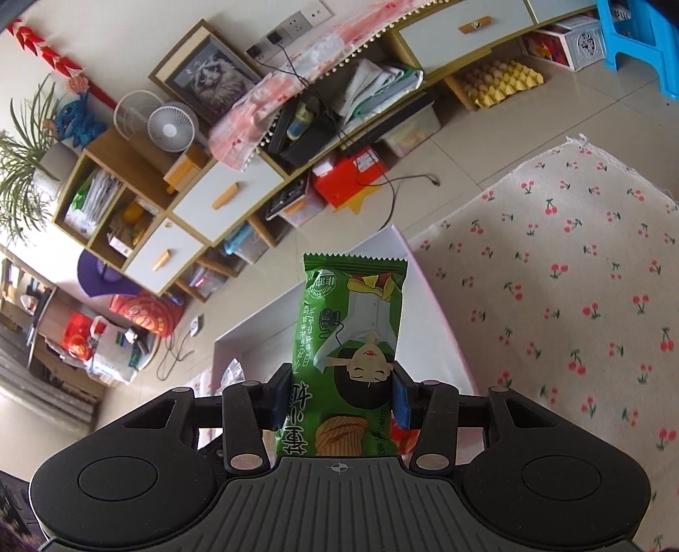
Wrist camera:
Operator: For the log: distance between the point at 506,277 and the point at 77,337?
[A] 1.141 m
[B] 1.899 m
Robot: B
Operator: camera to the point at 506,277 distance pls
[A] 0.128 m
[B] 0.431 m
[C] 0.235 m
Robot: C
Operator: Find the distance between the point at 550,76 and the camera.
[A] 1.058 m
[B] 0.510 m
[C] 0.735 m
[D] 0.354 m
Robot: C
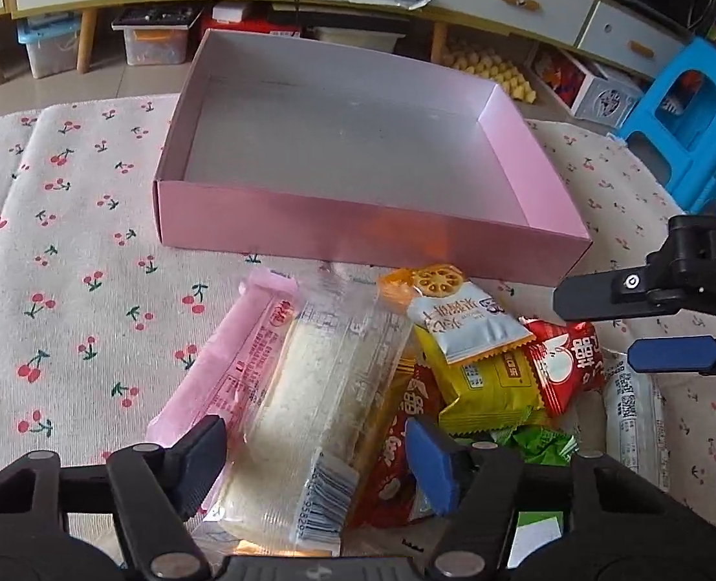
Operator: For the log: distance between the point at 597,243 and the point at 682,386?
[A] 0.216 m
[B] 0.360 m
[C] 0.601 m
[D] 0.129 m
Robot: D
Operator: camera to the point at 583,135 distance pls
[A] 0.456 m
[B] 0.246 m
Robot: A
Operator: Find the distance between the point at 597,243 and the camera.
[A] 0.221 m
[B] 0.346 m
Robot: B
